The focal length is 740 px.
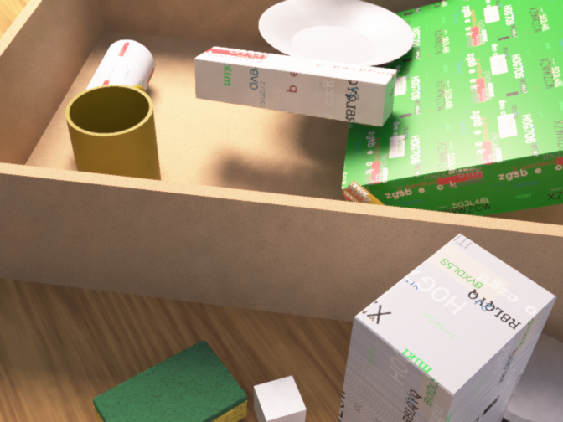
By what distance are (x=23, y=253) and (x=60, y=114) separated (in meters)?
0.230

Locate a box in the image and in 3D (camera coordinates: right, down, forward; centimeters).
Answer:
(296, 85), at (1.3, -11.1, 65.9)

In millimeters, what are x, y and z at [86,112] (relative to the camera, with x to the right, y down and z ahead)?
(-172, -87, 655)

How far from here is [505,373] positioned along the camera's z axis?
0.423 meters

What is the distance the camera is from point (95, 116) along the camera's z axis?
0.665 meters

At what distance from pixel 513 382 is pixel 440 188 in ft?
0.655

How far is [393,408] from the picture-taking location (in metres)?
0.409

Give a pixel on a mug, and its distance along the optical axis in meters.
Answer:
[114,117], 0.674 meters

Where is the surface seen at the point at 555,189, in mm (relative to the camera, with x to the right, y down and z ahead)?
(219, -17, 597)

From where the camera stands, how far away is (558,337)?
1.886 feet

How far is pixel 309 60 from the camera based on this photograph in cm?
68.4

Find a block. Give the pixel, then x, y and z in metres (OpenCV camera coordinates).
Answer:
(279, 401), at (-0.001, 0.130, 0.510)

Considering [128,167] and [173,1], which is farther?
[173,1]

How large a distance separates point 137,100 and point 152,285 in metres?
0.169

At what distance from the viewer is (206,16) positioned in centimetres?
86.4

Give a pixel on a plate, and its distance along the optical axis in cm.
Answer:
(336,31), 78.7 cm

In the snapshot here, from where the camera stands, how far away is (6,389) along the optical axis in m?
0.542

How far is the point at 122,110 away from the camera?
0.669 meters

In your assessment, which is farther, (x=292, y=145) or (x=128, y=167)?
(x=292, y=145)

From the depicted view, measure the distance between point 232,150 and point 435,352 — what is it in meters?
0.406

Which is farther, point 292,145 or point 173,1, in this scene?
point 173,1
